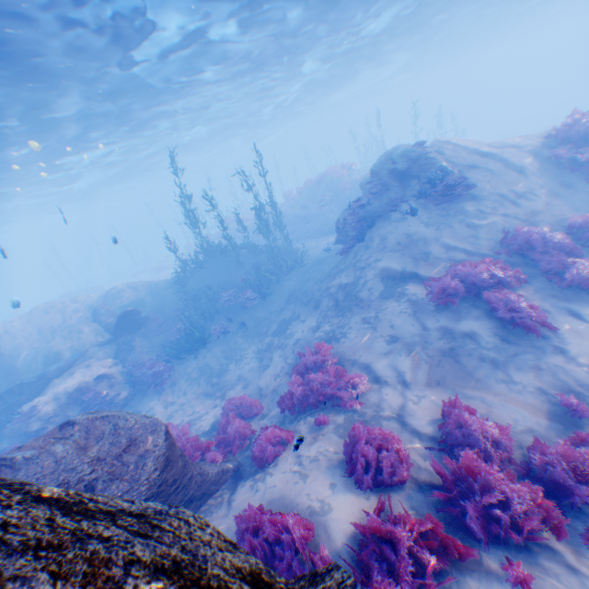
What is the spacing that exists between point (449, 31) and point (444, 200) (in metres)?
33.0

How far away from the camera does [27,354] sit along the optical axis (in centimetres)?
1697

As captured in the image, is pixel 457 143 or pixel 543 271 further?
pixel 457 143

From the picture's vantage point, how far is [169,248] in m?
18.7

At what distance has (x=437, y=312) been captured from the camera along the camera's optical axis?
857cm

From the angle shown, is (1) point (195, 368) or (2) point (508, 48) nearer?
(1) point (195, 368)

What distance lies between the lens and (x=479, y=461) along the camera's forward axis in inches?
169

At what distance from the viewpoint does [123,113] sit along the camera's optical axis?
2009 centimetres

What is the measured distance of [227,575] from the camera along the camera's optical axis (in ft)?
3.97

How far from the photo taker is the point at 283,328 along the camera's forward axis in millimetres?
13414

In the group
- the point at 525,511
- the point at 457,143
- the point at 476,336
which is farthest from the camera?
the point at 457,143

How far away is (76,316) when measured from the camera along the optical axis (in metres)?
19.2

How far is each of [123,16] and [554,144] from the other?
17.4m

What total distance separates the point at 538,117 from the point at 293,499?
63610 millimetres

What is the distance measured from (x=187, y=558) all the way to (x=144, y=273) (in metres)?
44.3

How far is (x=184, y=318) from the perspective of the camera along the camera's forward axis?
1593 centimetres

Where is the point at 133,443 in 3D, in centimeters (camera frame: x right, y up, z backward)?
(-293, -271, -538)

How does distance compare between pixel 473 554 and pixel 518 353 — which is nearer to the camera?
pixel 473 554

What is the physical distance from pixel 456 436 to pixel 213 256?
1666cm

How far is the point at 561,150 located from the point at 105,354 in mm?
21747

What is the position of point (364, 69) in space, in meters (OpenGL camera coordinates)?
(7.93, 25.36, -33.19)

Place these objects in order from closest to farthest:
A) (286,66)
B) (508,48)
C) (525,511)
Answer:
(525,511), (286,66), (508,48)

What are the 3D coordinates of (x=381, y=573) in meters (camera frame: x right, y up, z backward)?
(0.98, -3.13, -3.30)
